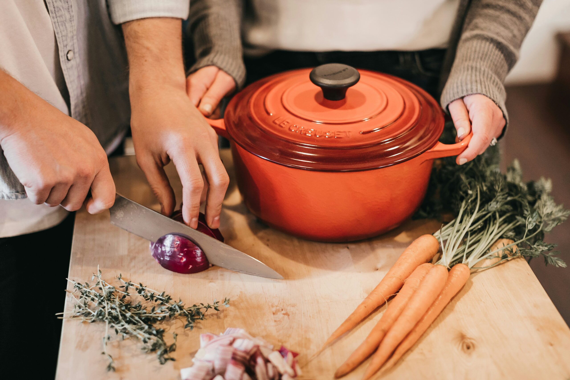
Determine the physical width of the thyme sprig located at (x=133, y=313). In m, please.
0.090
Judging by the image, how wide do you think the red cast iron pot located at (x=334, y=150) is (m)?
0.249
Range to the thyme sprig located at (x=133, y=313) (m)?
0.548
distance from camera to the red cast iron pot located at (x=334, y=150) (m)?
0.563
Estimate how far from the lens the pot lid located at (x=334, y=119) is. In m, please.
0.593
